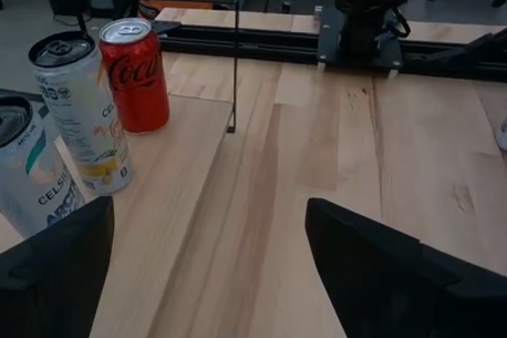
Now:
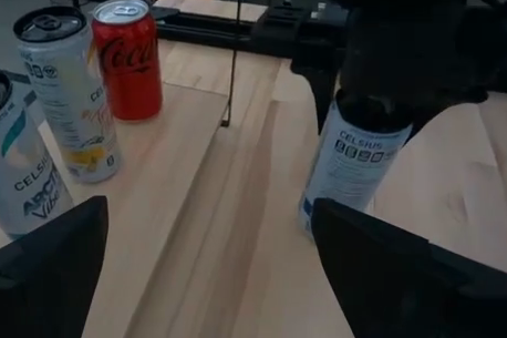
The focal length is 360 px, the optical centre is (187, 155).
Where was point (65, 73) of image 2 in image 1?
[78, 93]
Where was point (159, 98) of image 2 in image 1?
[167, 109]
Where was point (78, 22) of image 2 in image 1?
[87, 45]
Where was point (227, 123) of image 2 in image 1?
[233, 129]
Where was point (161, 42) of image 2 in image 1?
[164, 55]
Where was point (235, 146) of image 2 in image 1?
[242, 150]
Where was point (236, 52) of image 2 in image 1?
[237, 60]
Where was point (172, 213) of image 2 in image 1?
[184, 218]
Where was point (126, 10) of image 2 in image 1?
[130, 29]
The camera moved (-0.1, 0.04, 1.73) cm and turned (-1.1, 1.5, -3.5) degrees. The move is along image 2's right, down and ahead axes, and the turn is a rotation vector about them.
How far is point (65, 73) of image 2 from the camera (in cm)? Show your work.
Same point in image 1: (78, 93)
Lens distortion: small
Without the rotation = (78, 93) rotated by (1.1, -1.5, 3.5) degrees = (71, 78)
Disparity in x = 71 − 65 = 6 px, too small to triangulate
Depth ≈ 26.2 cm
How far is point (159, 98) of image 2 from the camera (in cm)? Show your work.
Same point in image 1: (167, 109)
Lens distortion: small
Without the rotation = (167, 109) rotated by (1.1, -1.5, 3.5) degrees = (161, 100)
Disparity in x = 161 − 159 = 2 px, too small to triangulate
Depth ≈ 41.4 cm
